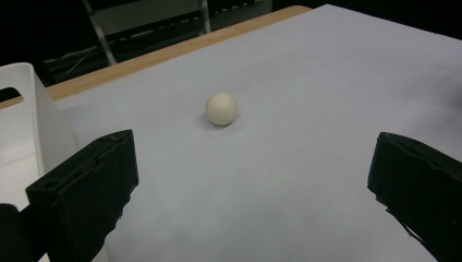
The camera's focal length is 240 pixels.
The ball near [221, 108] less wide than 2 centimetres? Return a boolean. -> False
